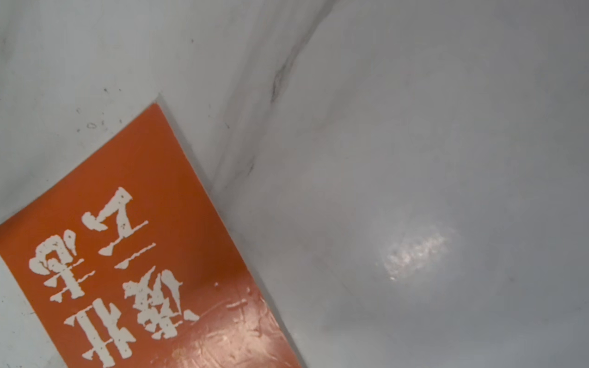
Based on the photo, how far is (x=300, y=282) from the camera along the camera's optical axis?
0.368ft

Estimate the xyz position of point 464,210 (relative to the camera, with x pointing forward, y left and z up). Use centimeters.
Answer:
(10.8, -4.9, -0.8)

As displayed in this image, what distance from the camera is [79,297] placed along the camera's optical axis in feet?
0.381

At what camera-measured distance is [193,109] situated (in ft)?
0.352

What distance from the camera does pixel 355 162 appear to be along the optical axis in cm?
10.7

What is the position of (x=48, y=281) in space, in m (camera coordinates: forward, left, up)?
(0.116, 0.110, -0.040)

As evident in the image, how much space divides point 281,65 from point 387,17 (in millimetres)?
31

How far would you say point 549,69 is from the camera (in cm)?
10.3

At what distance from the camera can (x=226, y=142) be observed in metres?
0.108

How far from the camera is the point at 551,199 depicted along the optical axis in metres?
0.107

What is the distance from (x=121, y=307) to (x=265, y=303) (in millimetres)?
62

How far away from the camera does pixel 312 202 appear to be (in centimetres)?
10.9

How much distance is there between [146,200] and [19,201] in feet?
0.207

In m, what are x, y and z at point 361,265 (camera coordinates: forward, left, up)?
(0.111, -0.021, -0.026)

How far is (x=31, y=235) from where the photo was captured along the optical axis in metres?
0.114

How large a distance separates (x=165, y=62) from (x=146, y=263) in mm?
71

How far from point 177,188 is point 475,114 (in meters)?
0.095

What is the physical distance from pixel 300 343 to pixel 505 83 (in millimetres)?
97
